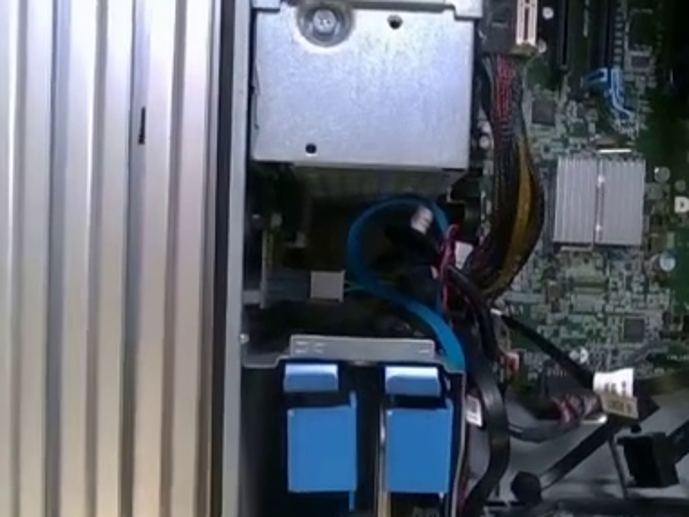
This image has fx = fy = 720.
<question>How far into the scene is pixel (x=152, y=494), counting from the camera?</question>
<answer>Approximately 14.6 inches</answer>
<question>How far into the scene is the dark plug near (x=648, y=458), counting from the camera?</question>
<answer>Approximately 7.0 inches</answer>
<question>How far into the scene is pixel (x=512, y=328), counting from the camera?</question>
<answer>Approximately 13.7 inches</answer>
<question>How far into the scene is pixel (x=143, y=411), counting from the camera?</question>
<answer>Approximately 14.7 inches</answer>
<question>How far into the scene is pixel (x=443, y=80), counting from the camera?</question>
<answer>Approximately 8.2 inches</answer>
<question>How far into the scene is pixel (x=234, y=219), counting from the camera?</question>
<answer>Approximately 8.0 inches</answer>
